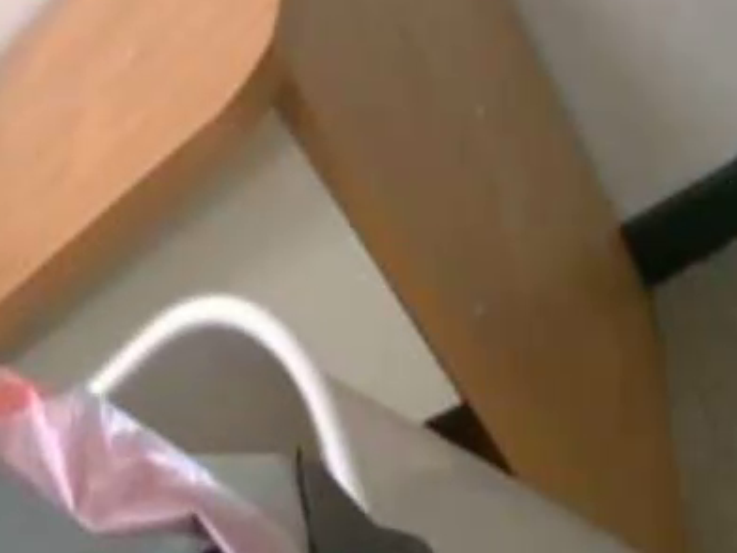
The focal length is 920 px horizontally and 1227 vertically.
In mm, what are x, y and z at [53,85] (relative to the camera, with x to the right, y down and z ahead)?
(-187, -85, 535)

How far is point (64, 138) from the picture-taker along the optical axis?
460 mm

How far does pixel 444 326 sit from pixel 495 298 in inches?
2.75

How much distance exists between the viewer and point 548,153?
64.6 cm

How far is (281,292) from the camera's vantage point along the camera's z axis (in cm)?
40.3

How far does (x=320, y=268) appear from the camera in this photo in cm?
39.5

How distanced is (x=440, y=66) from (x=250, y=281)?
0.161m

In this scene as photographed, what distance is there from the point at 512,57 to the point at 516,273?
0.168 m

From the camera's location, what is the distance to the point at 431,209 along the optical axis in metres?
0.431

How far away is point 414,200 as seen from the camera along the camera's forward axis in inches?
16.42

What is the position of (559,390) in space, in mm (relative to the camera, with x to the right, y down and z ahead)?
(101, 47, 513)

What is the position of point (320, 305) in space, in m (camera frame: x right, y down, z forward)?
(-0.022, 0.010, 0.406)

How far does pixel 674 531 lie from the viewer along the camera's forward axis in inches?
24.83

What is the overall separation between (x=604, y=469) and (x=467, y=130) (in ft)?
0.540

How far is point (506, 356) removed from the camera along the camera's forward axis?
457mm

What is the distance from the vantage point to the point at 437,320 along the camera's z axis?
0.406m
